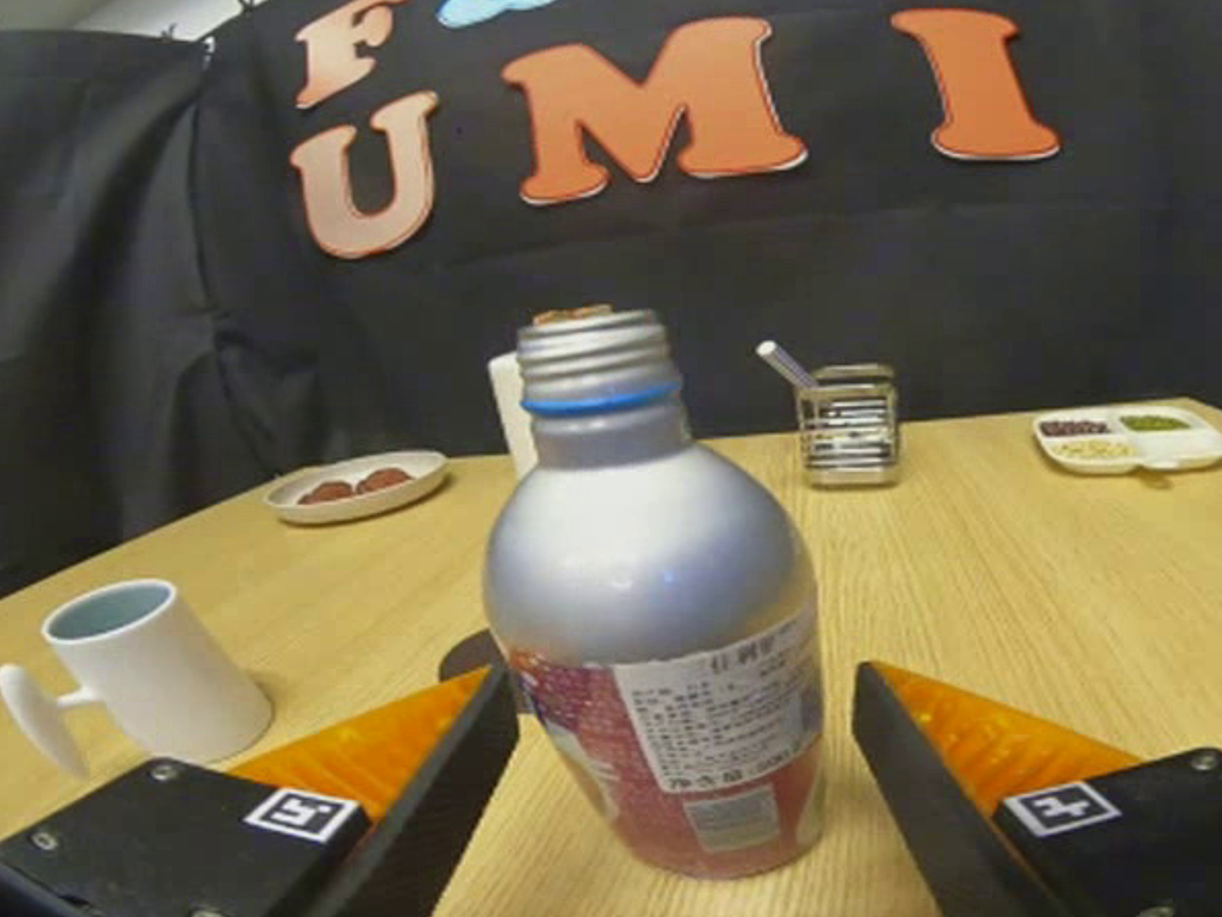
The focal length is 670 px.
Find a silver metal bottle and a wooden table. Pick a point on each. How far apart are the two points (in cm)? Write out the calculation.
Silver metal bottle: pixel (659, 608), depth ≈ 11.6 cm
Wooden table: pixel (1182, 626), depth ≈ 23.1 cm
Difference across the image ≈ 24.4 cm
Depth difference = 23.1 − 11.6 = 11.5 cm
Total distance = √(difference across the image² + depth difference²) = √(24.4² + 11.5²) = 27.0 cm
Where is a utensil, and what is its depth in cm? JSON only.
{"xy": [849, 423], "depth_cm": 51.8}
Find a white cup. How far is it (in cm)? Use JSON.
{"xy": [148, 673], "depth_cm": 20.2}
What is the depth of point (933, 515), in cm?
41.8
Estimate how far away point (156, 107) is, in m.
0.78
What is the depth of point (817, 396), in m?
0.53
